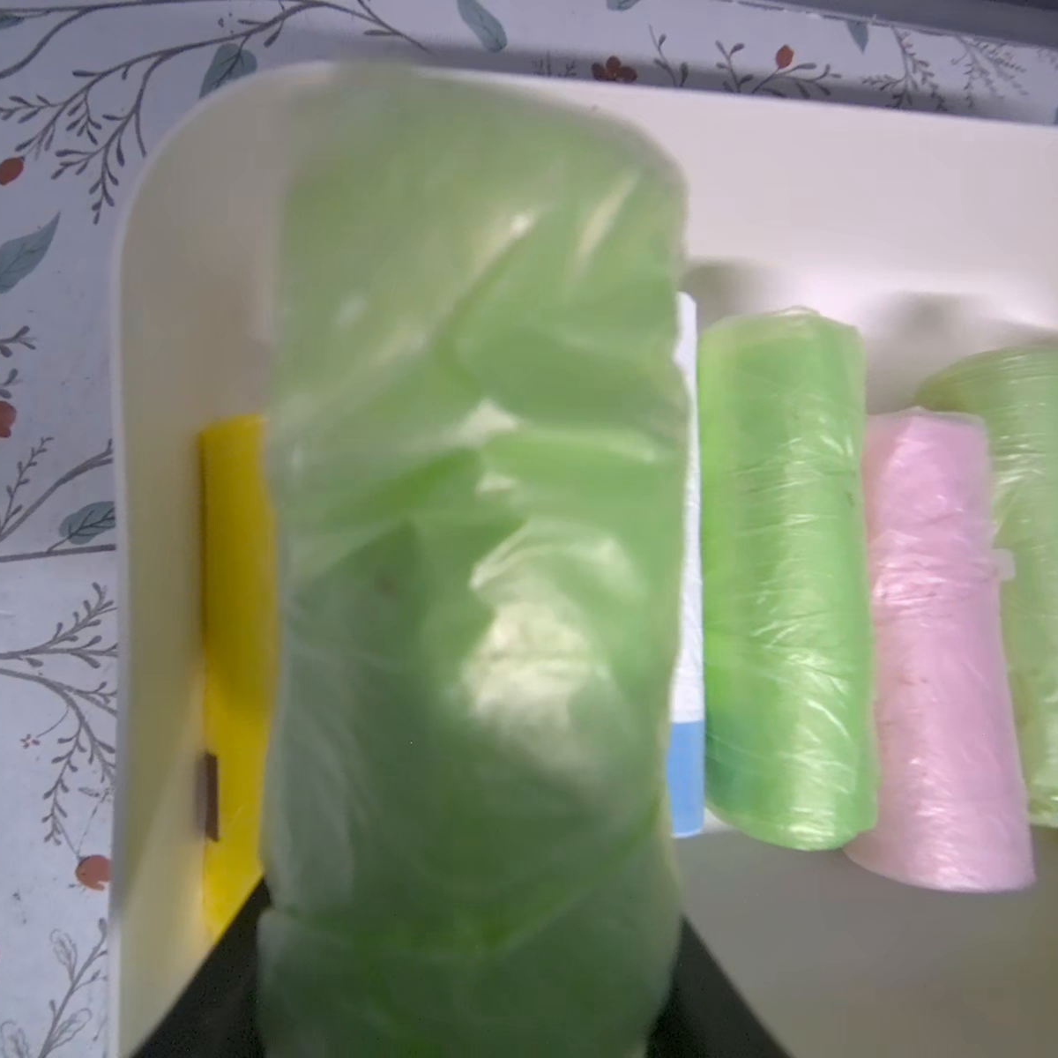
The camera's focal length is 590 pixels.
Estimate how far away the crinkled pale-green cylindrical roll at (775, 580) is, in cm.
16.3
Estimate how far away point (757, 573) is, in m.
0.17
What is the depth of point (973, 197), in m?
0.19
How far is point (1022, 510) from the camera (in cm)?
18.9
